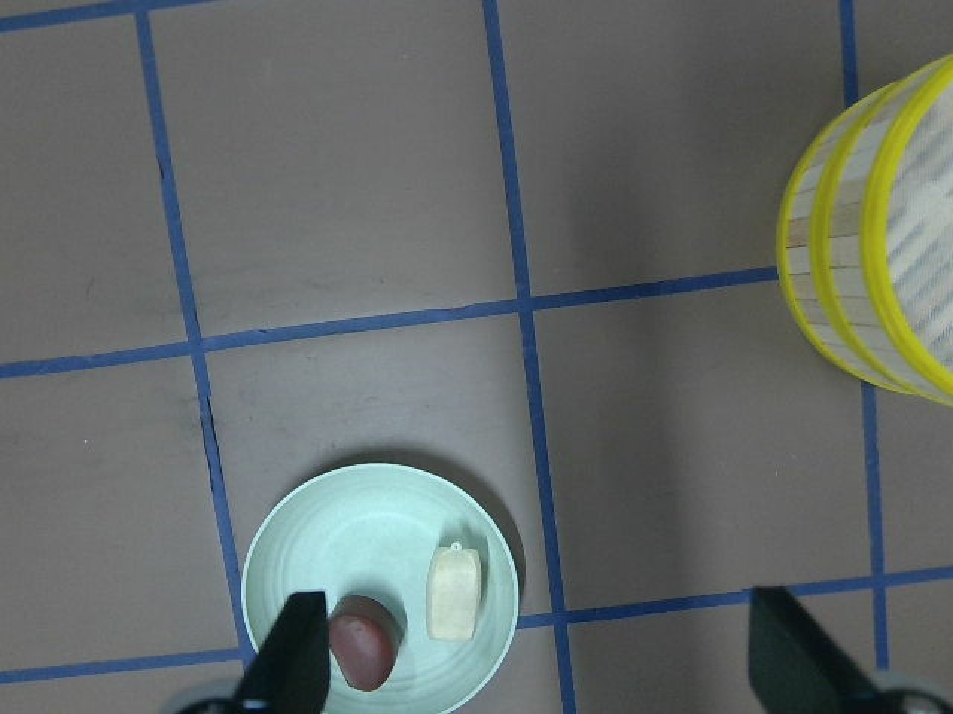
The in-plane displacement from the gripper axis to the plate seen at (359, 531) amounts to 4.0 inches to the left and 4.2 inches down.
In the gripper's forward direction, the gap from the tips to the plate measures 13.5 inches.
